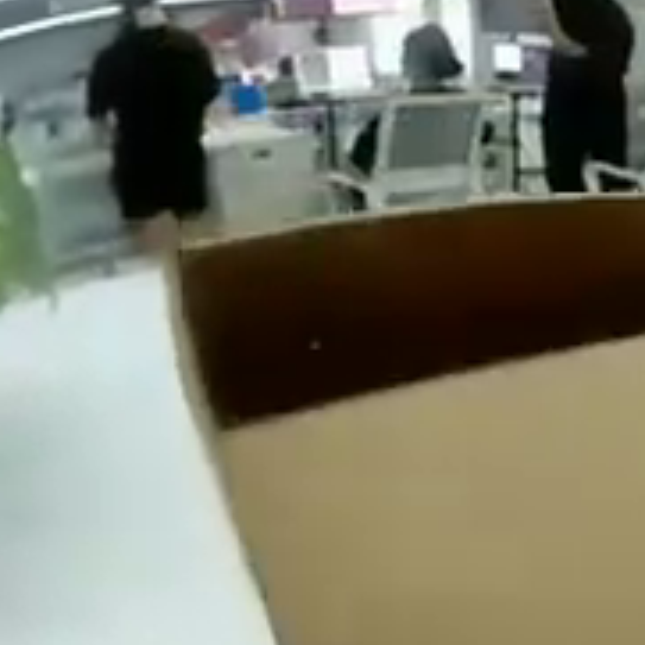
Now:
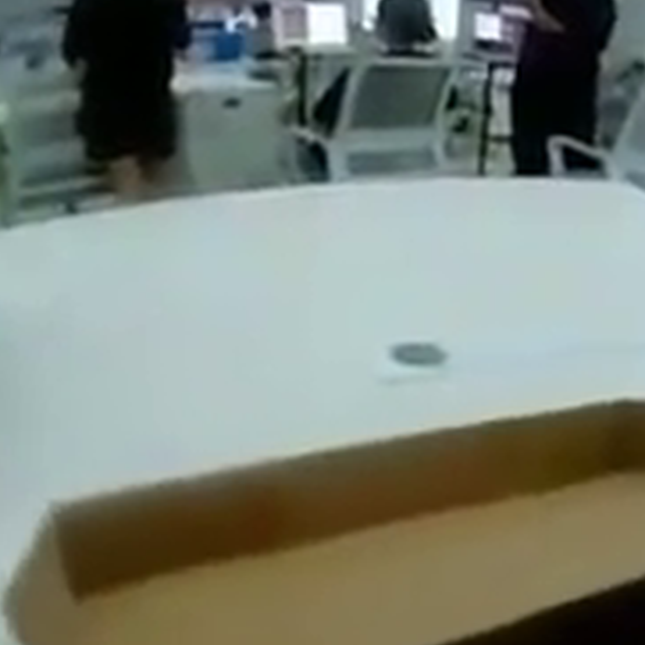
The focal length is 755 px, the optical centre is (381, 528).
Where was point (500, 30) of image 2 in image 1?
[521, 60]
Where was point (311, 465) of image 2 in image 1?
hidden
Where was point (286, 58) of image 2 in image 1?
[312, 106]
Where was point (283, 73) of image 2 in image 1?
[309, 120]
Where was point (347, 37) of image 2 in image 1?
[370, 80]
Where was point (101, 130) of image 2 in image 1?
[134, 189]
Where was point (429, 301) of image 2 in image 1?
hidden
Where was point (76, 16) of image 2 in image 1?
[98, 77]
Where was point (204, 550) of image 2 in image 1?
hidden
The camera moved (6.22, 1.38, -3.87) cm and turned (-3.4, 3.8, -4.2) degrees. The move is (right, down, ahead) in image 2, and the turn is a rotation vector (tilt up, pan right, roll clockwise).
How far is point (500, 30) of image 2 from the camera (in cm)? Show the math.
Match in image 1: (521, 60)
Lens distortion: too large to triangulate
Estimated depth ≈ 317.2 cm
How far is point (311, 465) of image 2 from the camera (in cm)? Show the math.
Match in image 1: hidden, so can't triangulate
Estimated depth ≈ 33.4 cm
